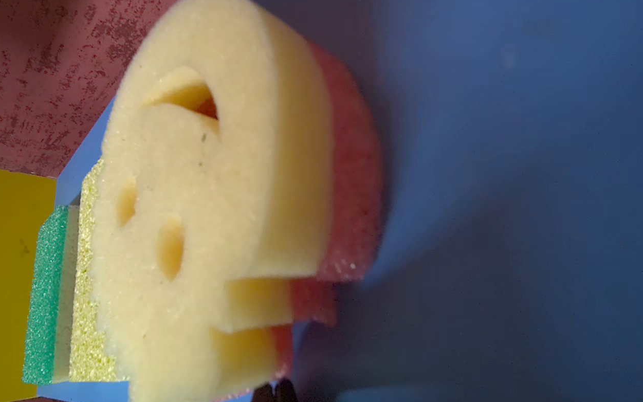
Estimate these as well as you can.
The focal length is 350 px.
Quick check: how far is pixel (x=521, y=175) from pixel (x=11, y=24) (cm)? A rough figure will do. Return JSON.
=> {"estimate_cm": 46}
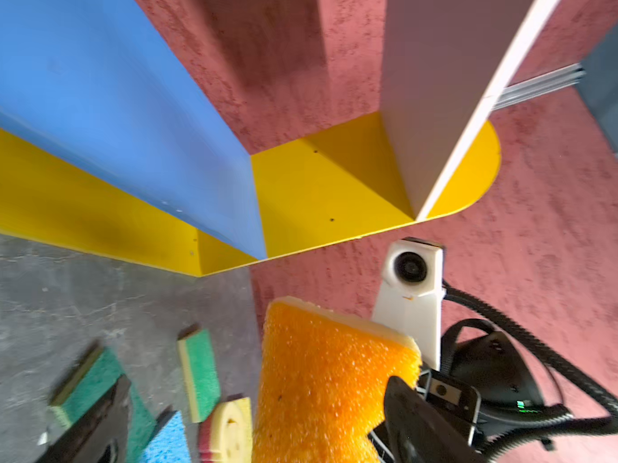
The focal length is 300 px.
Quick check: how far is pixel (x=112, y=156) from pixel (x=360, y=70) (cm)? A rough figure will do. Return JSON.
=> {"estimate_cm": 58}
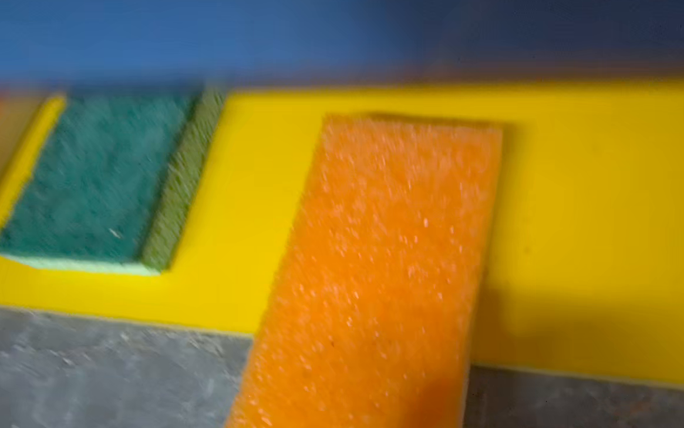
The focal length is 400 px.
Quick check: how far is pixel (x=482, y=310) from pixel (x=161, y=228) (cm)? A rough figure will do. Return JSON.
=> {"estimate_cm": 13}
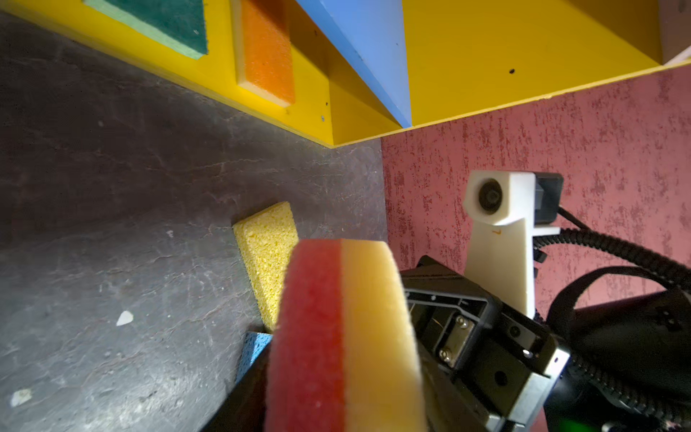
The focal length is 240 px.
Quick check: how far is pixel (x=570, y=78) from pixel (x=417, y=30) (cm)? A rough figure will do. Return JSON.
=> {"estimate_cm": 20}
